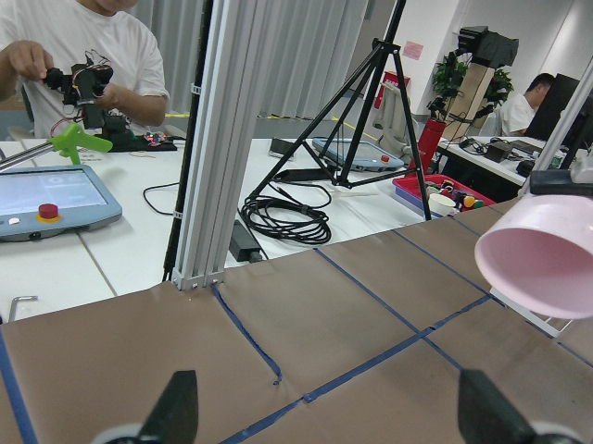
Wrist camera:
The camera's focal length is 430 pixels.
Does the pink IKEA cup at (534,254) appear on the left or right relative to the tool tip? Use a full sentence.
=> The lateral correction needed for the pink IKEA cup at (534,254) is to the right.
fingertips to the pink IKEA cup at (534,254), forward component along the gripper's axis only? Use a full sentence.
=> In the gripper's forward direction, the gap from the tips to the pink IKEA cup at (534,254) measures 18.7 cm.
